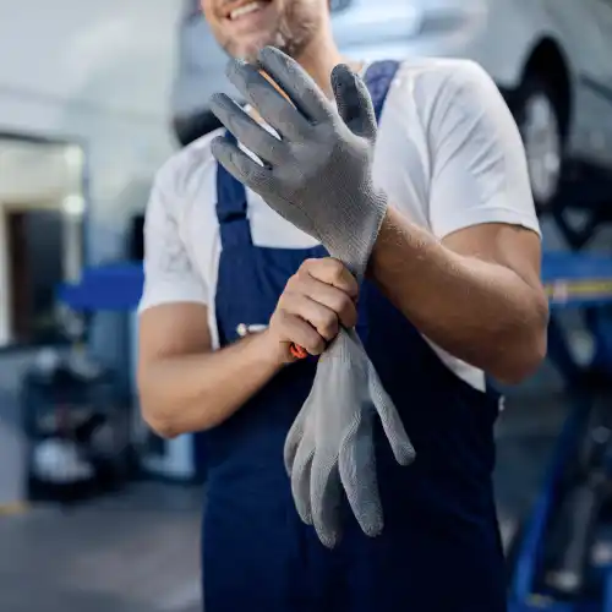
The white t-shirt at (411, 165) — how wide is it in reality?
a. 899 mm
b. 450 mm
b.
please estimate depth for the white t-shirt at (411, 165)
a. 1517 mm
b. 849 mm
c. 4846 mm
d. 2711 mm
a.
